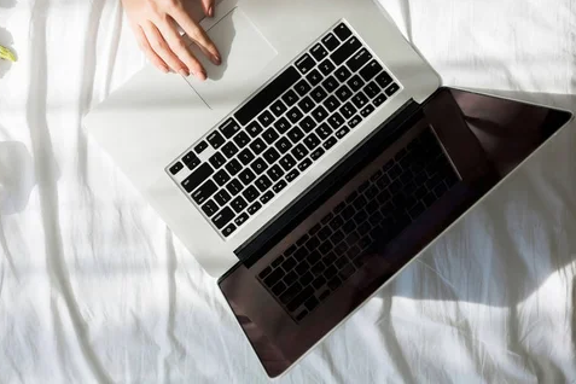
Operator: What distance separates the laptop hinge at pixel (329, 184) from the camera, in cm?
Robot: Depth: 112.2 centimetres.
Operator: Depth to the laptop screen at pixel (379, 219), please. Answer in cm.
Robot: Roughly 109.8 centimetres from the viewpoint.
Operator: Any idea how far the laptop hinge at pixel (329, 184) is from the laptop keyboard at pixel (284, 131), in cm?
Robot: Roughly 7.9 centimetres in a straight line.
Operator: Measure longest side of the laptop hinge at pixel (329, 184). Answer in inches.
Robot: Around 10.1 inches, longest side.
